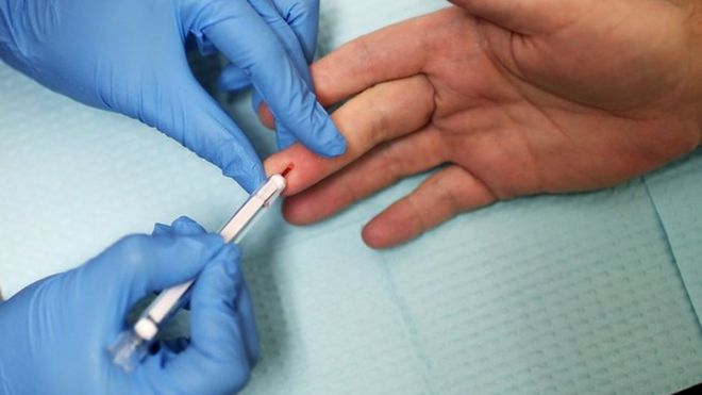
[request] Please tell me the depth of the lancet device seen at (181, 293) as seen from the camera. Round it. Write numbers in words.
[reply] forty-two centimetres
[request] depth from camera for the spot at pixel (492, 114)
Round it. Write numbers in words.
[reply] forty-eight centimetres
[request] Depth to the spot at pixel (651, 209), please. Round it. Write numbers in words.
[reply] fifty-one centimetres
[request] Need depth of the spot at pixel (368, 46) from the camera. Round it. Write numbers in words.
[reply] forty-seven centimetres
[request] Estimate the true distance between the lancet device seen at (181, 293) and the spot at pixel (566, 298). Round it. Write numbers in words.
[reply] nineteen centimetres
[request] Compute the norm of the vector from the spot at pixel (651, 209) to the spot at pixel (492, 114). Round it. Write numbers in words.
[reply] nine centimetres
[request] Please report the distance between the lens and the spot at pixel (566, 298). Round it. Write numbers in words.
[reply] fifty centimetres
